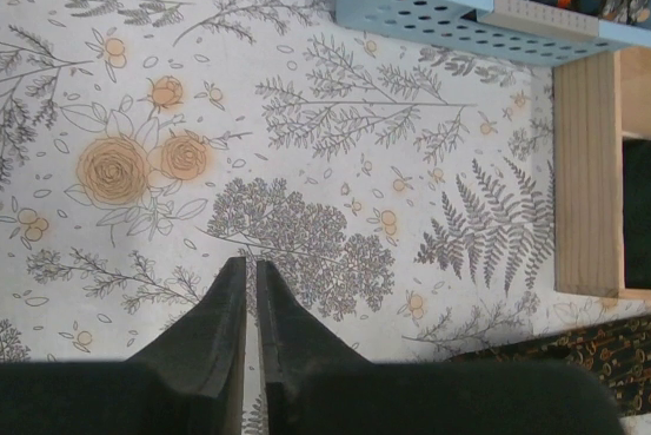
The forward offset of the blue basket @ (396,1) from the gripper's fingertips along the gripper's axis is 0.20 m.
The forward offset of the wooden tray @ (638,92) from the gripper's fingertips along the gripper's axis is 0.26 m.
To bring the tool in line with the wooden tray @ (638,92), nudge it right.
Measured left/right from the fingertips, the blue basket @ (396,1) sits 0.08 m right.
